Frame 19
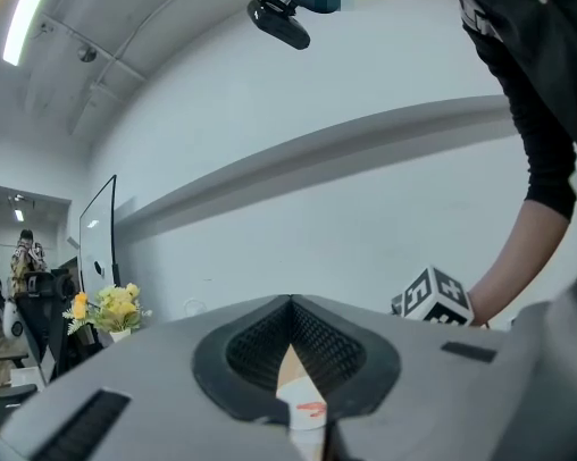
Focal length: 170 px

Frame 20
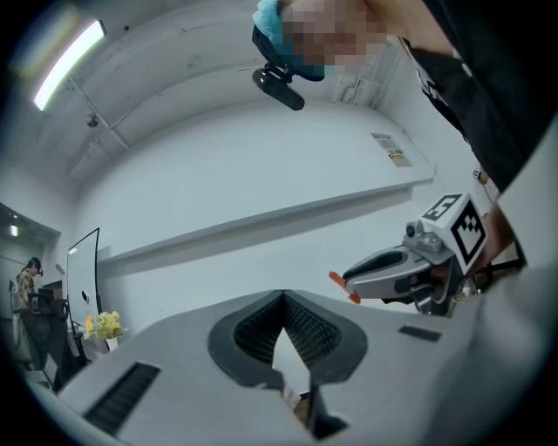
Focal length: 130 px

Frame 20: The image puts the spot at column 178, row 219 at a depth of 779 mm.
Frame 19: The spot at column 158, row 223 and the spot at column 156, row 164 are 415 mm apart.
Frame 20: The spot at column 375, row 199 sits 1065 mm from the camera.
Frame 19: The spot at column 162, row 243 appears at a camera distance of 1022 mm.
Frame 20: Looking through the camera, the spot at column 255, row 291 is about 801 mm away.
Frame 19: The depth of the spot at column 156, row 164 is 853 mm.
